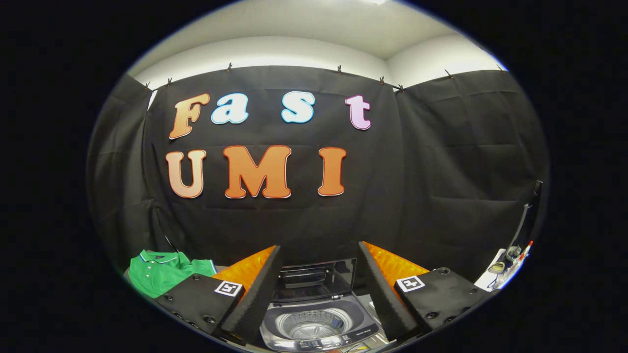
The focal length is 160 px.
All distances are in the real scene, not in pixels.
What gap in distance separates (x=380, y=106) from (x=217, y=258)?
1752mm

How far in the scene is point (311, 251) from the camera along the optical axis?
3.064 ft

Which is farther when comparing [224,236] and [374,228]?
[374,228]

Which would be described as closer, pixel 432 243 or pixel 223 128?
pixel 223 128

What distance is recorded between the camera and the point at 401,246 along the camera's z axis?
3.453 feet

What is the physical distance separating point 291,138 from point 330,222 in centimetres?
62.4

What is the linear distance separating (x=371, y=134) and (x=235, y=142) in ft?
2.848

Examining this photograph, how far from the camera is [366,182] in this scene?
1.011 m

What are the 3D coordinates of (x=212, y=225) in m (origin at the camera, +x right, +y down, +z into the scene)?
(-0.643, 0.324, 0.756)

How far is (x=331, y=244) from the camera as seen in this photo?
3.184 feet

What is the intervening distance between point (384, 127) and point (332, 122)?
17.02 inches

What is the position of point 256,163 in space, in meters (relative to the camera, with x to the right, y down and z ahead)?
(-0.336, -0.094, 0.807)

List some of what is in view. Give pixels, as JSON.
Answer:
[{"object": "washing machine", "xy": [319, 326]}, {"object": "green shirt", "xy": [164, 274]}]

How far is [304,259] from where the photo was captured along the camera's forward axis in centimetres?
92.4

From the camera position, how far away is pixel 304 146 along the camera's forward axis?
88.1 cm

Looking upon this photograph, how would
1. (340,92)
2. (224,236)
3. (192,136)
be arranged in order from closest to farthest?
(192,136), (224,236), (340,92)

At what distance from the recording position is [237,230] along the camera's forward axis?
0.803m

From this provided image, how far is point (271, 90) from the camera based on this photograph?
2.598 feet
